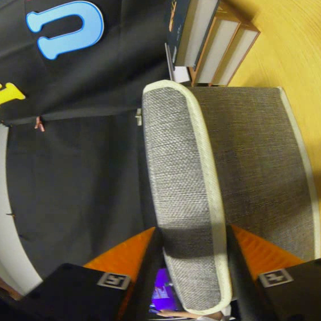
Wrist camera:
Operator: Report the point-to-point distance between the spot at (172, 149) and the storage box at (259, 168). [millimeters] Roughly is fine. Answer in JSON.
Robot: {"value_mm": 93}
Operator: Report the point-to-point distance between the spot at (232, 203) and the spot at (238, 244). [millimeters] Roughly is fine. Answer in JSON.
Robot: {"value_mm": 60}
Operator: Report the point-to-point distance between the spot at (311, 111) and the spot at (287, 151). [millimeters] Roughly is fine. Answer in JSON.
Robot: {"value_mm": 63}
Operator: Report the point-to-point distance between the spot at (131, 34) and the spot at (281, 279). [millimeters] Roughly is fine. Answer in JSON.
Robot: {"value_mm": 822}
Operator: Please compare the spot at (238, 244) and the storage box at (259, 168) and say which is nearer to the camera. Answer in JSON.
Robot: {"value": "spot at (238, 244)"}
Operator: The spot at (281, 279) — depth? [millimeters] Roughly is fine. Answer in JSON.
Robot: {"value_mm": 51}
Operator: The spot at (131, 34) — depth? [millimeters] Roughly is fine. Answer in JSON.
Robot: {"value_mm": 566}
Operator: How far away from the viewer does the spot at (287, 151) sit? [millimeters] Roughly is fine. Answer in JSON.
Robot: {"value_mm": 170}
